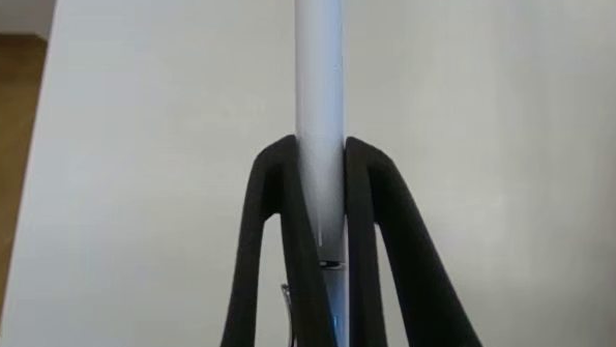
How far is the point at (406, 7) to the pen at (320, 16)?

Around 7 centimeters

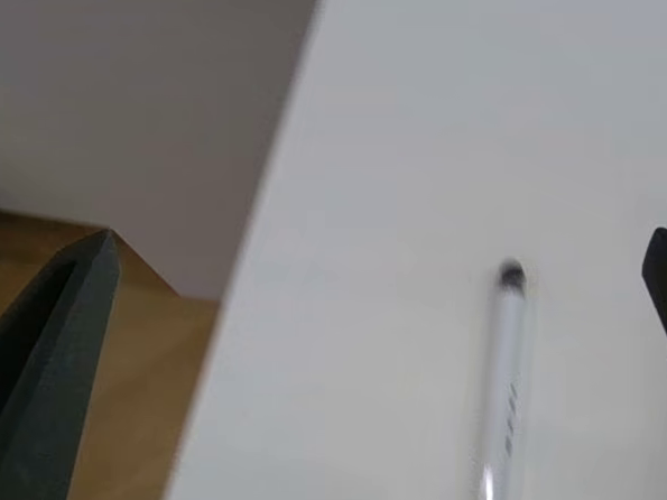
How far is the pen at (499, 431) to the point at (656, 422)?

Around 5 centimeters

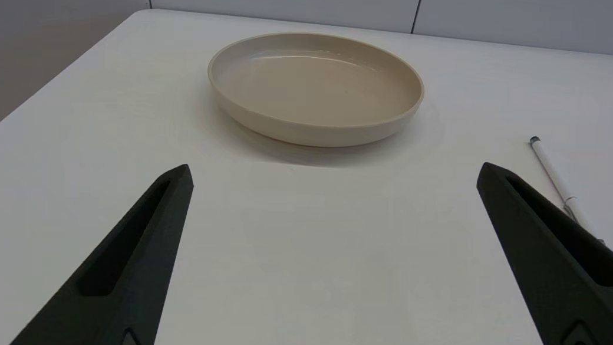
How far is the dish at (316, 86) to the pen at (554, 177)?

Around 24 centimeters

